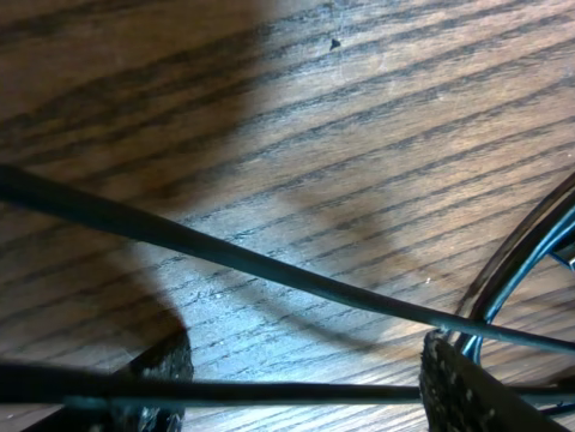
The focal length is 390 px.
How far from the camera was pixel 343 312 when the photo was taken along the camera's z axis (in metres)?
0.106

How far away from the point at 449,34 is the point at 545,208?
0.061 meters

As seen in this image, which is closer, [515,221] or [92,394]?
[92,394]

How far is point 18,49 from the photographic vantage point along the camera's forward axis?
0.202 ft

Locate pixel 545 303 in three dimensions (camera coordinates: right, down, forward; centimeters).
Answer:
(8.9, 3.0, 12.8)

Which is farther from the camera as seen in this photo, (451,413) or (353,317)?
(353,317)

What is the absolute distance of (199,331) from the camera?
0.097 metres

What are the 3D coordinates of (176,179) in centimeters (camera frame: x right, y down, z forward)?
(-2.1, -0.7, 7.7)

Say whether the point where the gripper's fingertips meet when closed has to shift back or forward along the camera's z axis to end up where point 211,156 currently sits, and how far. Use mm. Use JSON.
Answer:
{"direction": "back", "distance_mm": 19}

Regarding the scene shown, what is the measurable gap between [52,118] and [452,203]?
0.286ft

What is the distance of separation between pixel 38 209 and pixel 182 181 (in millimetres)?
26

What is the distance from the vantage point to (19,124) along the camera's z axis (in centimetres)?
6.6

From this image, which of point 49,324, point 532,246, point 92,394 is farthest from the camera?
point 532,246

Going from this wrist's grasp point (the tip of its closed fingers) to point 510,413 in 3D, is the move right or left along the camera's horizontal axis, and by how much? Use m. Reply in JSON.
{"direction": "right", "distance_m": 0.029}

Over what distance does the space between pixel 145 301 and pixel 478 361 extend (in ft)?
0.362

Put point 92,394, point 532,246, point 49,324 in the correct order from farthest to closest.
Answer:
point 532,246 → point 49,324 → point 92,394

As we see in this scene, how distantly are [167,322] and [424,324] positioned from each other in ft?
0.245

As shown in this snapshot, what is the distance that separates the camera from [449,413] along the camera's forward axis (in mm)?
76

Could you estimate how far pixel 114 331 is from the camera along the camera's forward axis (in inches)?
3.58

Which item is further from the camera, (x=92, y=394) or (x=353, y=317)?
(x=353, y=317)

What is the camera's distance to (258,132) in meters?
0.076

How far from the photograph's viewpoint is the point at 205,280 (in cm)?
9.0

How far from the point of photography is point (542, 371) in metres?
0.150

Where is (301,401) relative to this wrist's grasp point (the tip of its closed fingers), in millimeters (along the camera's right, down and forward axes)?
(-1, 23, 25)

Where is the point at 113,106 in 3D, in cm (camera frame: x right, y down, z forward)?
(-3.0, -1.9, 6.8)

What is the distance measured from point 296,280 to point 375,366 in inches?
1.87

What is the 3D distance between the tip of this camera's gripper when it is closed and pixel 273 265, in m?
0.024
